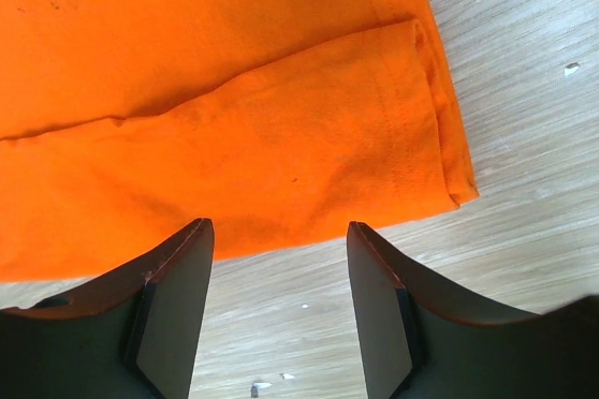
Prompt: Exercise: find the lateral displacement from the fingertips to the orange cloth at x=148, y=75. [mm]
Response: Left by 61 mm

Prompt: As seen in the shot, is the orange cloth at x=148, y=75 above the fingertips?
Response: Yes

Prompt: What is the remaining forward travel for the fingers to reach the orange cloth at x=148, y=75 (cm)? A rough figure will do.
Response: 8 cm

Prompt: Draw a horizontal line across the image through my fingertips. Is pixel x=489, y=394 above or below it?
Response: Below

